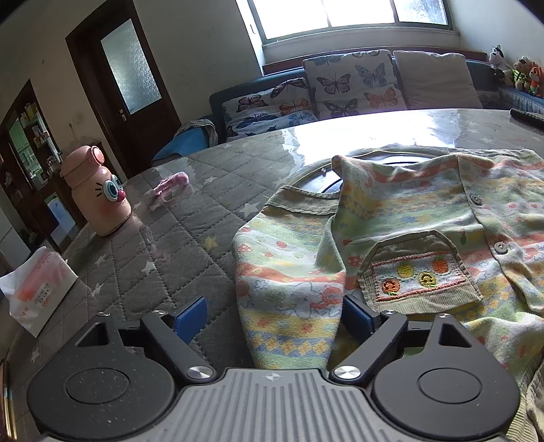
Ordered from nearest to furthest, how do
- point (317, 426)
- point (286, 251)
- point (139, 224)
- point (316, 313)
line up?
1. point (317, 426)
2. point (316, 313)
3. point (286, 251)
4. point (139, 224)

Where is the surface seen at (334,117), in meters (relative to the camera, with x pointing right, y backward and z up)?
(0.387, -1.464, 0.779)

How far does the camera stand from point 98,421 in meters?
0.033

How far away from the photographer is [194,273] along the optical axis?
230 mm

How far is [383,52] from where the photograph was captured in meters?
1.215

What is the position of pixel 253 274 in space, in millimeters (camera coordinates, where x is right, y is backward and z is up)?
(-14, -165, -23)

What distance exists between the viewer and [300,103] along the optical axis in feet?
4.887

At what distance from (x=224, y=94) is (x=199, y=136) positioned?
460 mm

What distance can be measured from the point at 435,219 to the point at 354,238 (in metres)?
0.080

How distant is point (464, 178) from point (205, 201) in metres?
0.328

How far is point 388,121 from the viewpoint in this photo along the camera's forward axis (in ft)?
1.291

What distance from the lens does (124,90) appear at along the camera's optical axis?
1933 millimetres

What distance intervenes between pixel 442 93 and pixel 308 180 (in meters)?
1.688

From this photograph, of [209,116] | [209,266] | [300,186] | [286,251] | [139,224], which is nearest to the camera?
[286,251]

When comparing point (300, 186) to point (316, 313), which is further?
point (300, 186)

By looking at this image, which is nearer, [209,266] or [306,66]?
[209,266]

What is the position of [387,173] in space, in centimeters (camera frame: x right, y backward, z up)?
(12.4, -25.3, 7.2)

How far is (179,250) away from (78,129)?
9.172ft

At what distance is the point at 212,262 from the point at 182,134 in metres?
1.484

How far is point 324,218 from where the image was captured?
0.776 ft

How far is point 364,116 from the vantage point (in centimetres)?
44.3

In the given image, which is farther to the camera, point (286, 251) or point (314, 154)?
point (314, 154)

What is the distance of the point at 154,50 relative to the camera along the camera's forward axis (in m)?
1.446
